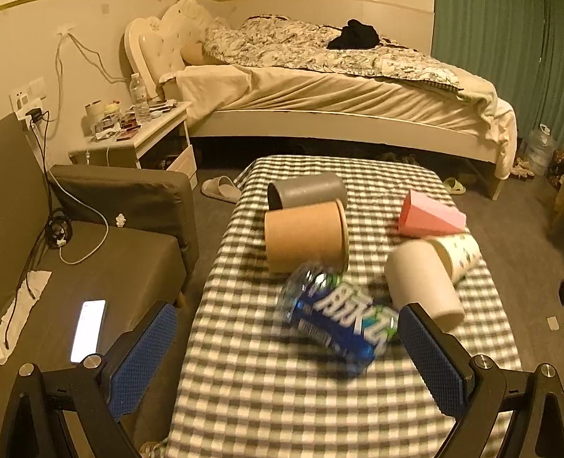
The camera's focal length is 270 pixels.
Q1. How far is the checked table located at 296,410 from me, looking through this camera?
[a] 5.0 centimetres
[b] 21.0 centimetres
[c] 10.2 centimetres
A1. b

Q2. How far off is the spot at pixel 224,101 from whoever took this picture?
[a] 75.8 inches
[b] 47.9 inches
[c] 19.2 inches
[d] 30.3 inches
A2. b

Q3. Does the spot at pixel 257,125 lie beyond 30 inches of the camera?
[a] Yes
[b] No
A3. a

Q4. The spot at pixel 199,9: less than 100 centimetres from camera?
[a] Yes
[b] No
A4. b

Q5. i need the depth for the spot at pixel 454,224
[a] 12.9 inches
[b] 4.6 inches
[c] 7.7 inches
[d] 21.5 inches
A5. a

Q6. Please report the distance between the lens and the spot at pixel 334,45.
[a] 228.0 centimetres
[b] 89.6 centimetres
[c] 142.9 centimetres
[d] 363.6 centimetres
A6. c

